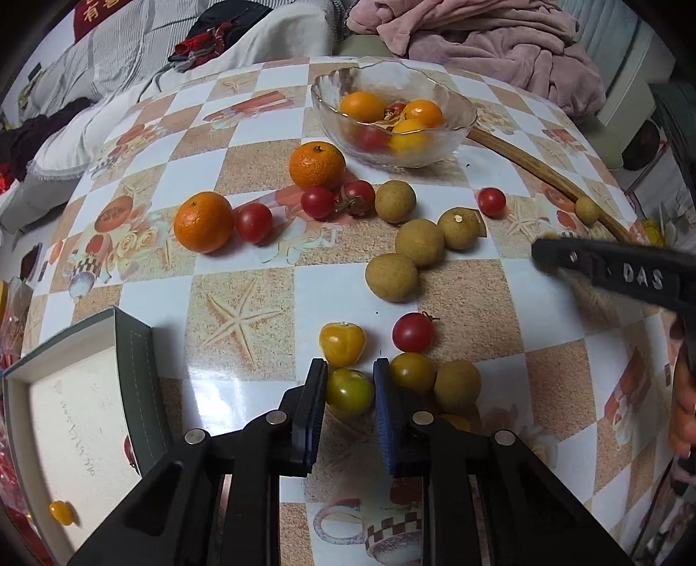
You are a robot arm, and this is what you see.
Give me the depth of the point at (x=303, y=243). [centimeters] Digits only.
15.7
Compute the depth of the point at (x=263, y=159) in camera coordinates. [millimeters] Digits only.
186
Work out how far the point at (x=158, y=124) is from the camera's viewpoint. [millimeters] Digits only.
221
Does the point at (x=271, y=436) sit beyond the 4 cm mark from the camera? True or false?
true
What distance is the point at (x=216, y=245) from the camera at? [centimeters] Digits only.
14.2
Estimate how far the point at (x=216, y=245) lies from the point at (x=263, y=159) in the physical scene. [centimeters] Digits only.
9.2
